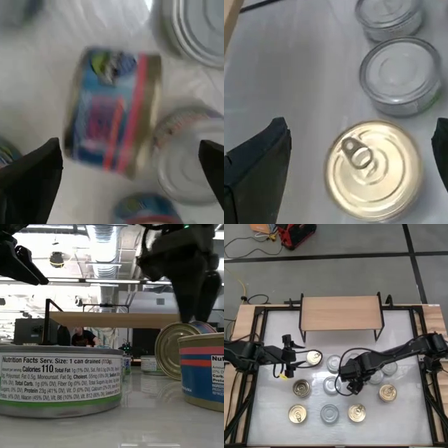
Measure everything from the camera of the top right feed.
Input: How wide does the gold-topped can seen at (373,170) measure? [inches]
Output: It's about 3in across.
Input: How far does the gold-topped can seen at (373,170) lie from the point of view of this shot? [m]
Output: The gold-topped can seen at (373,170) sits about 0.22m away.
